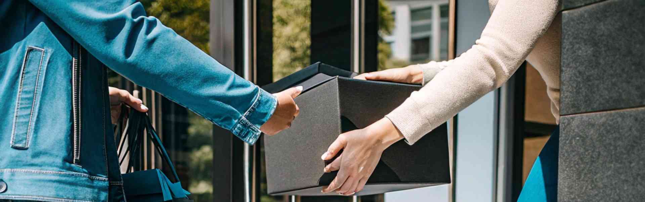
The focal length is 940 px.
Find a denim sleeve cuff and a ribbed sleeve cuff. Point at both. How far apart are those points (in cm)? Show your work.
Denim sleeve cuff: pixel (255, 117), depth ≈ 185.8 cm
Ribbed sleeve cuff: pixel (410, 121), depth ≈ 196.3 cm
Offset across the image ≈ 31.5 cm
Depth offset = 196.3 - 185.8 = 10.5 cm
Straight-line distance = √(offset across the image² + depth offset²) = √(31.5² + 10.5²) = 33.2 cm
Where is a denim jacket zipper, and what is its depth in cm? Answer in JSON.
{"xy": [77, 100], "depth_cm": 170.6}
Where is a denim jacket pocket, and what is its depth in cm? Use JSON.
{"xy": [28, 96], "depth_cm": 166.6}
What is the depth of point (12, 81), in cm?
166.5
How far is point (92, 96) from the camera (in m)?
1.747
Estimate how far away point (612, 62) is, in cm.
164.9
